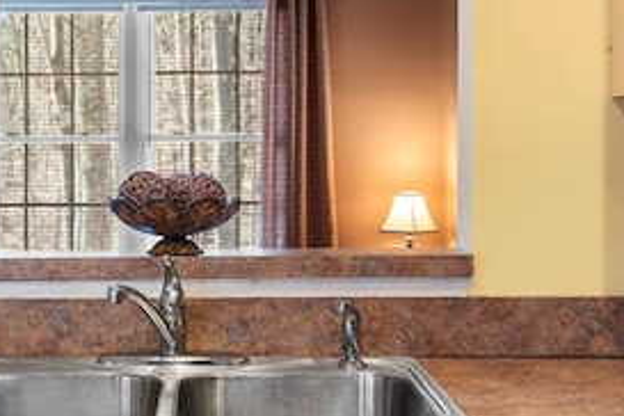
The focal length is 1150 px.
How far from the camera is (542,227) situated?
6.81ft

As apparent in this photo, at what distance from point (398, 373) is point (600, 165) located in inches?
20.7

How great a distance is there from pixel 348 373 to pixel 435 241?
11.1 ft

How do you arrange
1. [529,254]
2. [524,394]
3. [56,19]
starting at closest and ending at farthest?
[524,394] < [529,254] < [56,19]

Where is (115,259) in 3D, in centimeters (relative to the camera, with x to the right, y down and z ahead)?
(-34, 9, 198)

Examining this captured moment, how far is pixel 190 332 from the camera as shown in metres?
1.98

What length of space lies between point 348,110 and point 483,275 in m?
3.17

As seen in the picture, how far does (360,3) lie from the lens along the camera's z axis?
5126mm

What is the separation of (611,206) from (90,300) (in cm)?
92

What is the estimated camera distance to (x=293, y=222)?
508 centimetres

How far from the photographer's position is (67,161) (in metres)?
5.12

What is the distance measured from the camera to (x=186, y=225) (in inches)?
77.4

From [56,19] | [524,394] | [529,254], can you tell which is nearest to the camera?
[524,394]

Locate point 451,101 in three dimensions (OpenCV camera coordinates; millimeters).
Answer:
(593, -461, 5052)

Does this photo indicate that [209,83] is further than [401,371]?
Yes

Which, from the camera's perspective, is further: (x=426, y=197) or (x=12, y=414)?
(x=426, y=197)

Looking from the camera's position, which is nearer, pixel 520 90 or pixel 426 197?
pixel 520 90

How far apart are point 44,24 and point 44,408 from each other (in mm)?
3430

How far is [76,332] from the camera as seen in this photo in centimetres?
196

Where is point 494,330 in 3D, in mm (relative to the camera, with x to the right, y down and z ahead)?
(309, 207, 2058)

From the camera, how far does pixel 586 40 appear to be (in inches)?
81.1

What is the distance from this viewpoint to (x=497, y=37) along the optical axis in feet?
6.71

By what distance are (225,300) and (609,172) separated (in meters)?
0.70
